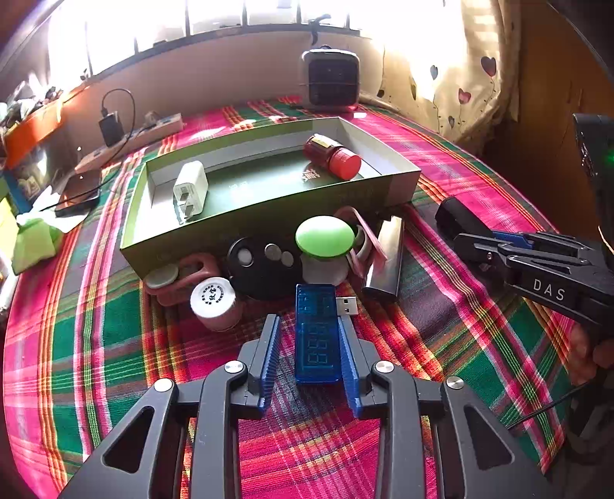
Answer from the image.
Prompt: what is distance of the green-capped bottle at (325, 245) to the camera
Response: 12.7 centimetres

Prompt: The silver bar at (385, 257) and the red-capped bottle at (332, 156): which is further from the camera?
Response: The red-capped bottle

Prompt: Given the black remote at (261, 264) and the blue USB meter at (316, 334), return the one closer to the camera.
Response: The blue USB meter

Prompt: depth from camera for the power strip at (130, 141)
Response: 31.9 centimetres

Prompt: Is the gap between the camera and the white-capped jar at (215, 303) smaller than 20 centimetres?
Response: Yes

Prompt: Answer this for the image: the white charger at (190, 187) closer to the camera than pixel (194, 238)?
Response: No

